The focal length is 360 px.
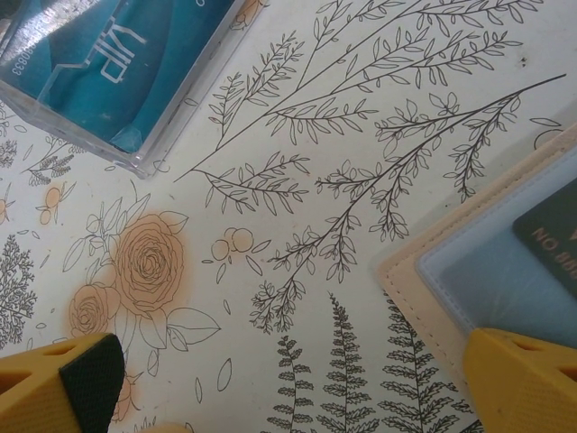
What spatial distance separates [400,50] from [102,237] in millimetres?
150

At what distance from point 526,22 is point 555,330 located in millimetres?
89

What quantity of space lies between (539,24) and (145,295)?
16.9cm

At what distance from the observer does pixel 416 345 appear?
10.6cm

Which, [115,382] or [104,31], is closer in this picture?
[115,382]

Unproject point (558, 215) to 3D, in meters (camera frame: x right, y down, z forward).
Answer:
(0.073, 0.000, 0.093)

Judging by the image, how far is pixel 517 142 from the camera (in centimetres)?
10.2

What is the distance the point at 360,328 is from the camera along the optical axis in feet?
0.371

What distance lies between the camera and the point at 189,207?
0.485 ft

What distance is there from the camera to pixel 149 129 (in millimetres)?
150

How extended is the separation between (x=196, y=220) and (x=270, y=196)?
0.112 ft

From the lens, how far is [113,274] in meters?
0.161

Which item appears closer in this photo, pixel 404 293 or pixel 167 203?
pixel 404 293

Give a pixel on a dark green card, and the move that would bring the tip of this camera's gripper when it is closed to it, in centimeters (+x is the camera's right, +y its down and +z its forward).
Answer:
(552,236), offset (6.9, -3.0, 0.0)

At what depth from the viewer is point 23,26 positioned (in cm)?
12.7

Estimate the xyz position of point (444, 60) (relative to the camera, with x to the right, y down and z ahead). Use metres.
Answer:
(0.052, -0.050, 0.113)

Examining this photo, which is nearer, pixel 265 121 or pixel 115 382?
pixel 115 382

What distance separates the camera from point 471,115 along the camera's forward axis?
0.354ft
